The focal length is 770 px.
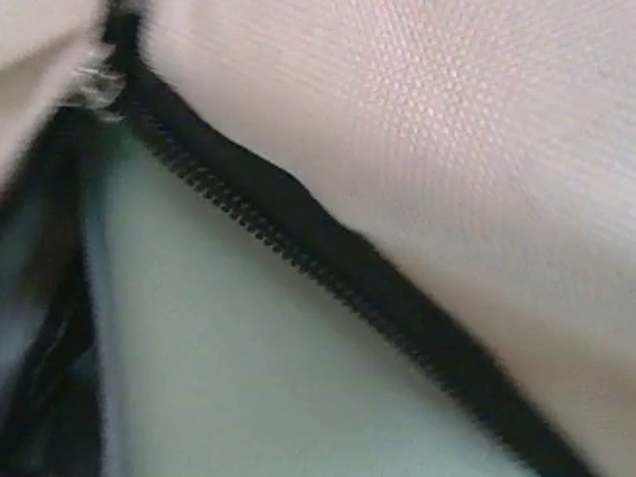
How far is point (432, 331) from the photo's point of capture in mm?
93

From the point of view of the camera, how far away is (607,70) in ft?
0.257

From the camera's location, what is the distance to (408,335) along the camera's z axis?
9.3 cm

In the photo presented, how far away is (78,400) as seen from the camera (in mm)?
183

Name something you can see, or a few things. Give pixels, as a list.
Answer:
- black zipper (325,271)

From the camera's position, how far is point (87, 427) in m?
0.182

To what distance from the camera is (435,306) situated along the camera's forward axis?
94mm

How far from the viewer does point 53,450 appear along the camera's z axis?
0.179 m

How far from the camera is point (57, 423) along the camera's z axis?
18.1cm
